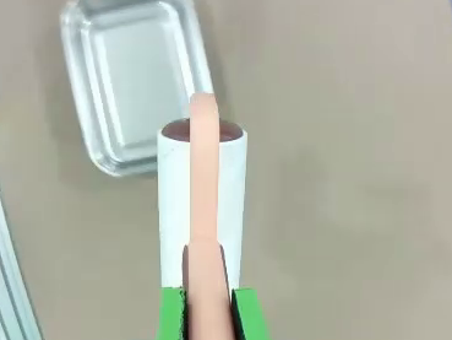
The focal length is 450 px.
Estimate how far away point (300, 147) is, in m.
0.496
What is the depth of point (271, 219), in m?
0.504
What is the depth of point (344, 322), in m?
0.536
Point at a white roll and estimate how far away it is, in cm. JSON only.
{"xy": [173, 139], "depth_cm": 19.7}
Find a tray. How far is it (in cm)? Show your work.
Position in the image: (132, 38)
Edge pixels: (73, 91), (206, 62)
Size in pixels = sqrt((206 - 73)^2 + (91 - 62)^2) = 136 px
Real size: about 13.7 cm
Depth = focal length * real size / size in pixels = 450 * 13.7 / 136 = 45.3 cm
